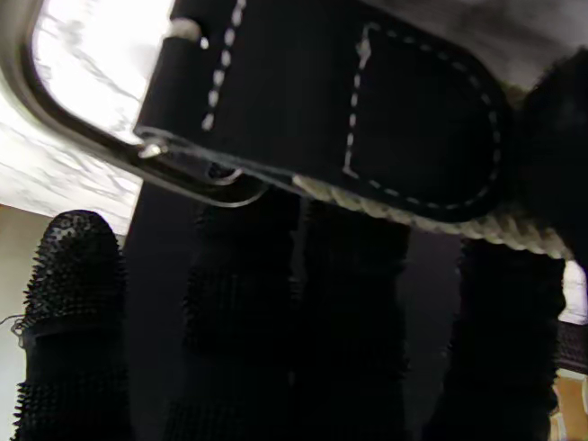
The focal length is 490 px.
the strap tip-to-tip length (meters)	0.057
